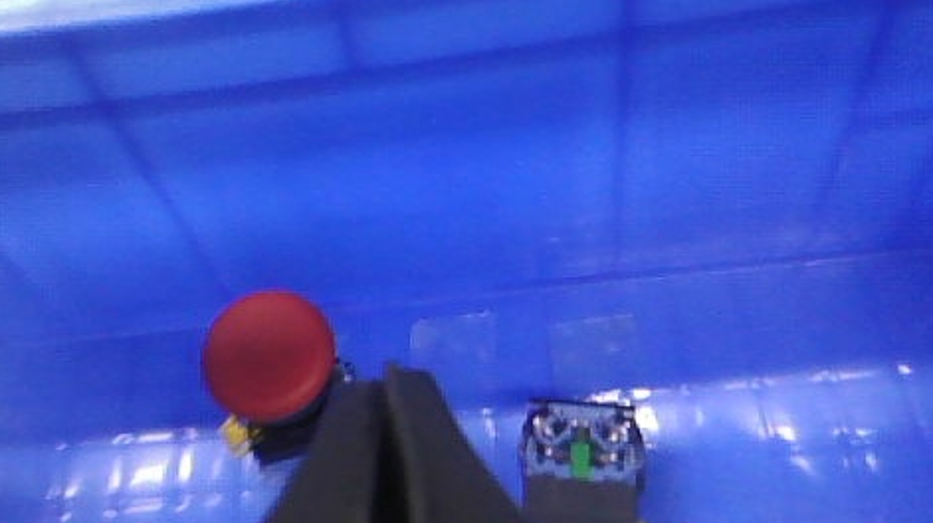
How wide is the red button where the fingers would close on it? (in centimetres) approx. 3.6 cm
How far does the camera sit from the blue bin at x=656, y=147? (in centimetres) approx. 27.4 cm
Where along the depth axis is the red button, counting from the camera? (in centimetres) approx. 26.3 cm
